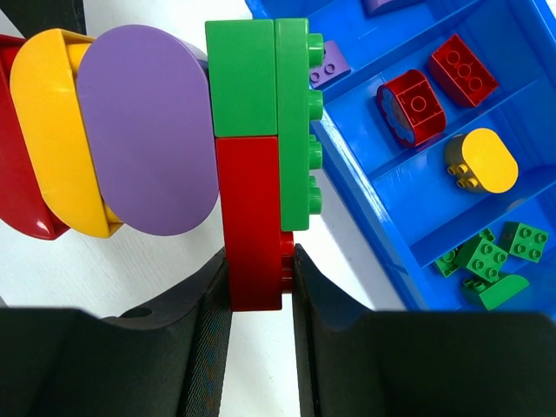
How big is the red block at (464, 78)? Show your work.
Actual size ≈ 6.3 cm
Edges: (439, 49), (482, 100)
Size in the image = √((482 - 439)² + (100 - 49)²) = 67 px
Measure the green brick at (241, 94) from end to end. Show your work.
Actual size ≈ 3.2 cm
Edges: (239, 21), (243, 135)
Size in the image = √((243 - 239)² + (135 - 21)²) = 114 px
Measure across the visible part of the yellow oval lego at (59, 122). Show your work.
Actual size ≈ 6.0 cm
Edges: (46, 30), (76, 229)
Size in the image = √((76 - 46)² + (229 - 30)²) = 201 px
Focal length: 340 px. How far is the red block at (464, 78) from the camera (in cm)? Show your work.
Distance = focal length × actual size / size in the image = 340 × 6.3 / 67 = 32.0 cm
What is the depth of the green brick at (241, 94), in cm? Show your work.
Distance = focal length × actual size / size in the image = 340 × 3.2 / 114 = 9.5 cm
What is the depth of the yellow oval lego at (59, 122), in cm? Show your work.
Distance = focal length × actual size / size in the image = 340 × 6.0 / 201 = 10.1 cm
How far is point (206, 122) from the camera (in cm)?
10.3
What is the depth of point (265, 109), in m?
0.103
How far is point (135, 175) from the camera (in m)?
0.108
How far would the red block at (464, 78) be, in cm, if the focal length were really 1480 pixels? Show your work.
Distance = focal length × actual size / size in the image = 1480 × 6.3 / 67 = 139.2 cm
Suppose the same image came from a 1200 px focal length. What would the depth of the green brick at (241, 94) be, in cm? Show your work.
Distance = focal length × actual size / size in the image = 1200 × 3.2 / 114 = 33.7 cm
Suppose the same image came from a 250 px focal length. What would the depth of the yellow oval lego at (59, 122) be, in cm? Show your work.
Distance = focal length × actual size / size in the image = 250 × 6.0 / 201 = 7.5 cm
